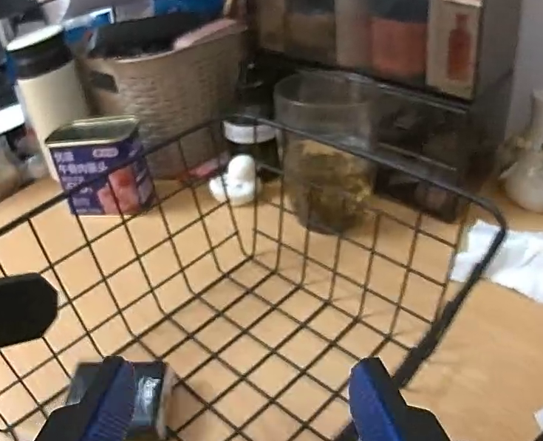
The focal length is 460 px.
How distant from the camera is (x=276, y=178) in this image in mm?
459

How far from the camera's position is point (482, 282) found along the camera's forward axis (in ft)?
1.086

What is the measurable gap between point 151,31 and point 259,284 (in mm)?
274

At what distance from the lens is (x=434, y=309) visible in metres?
0.314

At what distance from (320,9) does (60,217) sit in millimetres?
331

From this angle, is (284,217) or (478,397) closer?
(478,397)

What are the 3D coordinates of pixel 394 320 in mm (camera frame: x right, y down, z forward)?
(84, 67, 297)

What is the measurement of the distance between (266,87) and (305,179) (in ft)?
0.376

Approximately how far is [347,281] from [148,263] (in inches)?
6.51

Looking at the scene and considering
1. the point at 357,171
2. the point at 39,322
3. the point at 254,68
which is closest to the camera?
the point at 39,322

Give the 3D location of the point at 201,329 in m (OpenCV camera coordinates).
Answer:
(-0.049, 0.077, 0.313)

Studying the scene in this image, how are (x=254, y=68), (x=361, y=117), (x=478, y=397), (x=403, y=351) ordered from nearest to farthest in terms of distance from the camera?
1. (x=478, y=397)
2. (x=403, y=351)
3. (x=361, y=117)
4. (x=254, y=68)

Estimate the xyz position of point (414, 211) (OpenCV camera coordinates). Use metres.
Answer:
(0.134, -0.009, 0.412)

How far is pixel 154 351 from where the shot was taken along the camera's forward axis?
299 mm

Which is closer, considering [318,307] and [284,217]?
[318,307]

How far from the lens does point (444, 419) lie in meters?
0.241

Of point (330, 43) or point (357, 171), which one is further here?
point (330, 43)

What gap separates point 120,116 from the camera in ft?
1.410

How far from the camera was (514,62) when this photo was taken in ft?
1.317

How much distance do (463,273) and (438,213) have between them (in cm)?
8.3

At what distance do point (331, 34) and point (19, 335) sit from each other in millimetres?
363

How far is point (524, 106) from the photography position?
42.3 cm

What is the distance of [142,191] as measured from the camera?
1.396ft
